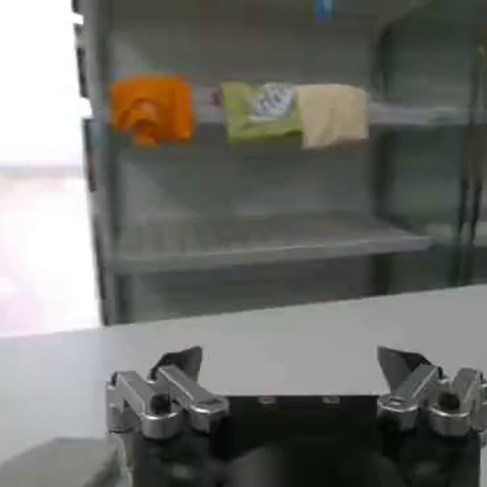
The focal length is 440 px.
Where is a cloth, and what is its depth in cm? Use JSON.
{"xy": [150, 98], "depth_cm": 99.1}
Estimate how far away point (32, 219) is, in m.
1.548
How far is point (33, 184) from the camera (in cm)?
152.1
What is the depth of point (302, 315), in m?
0.588
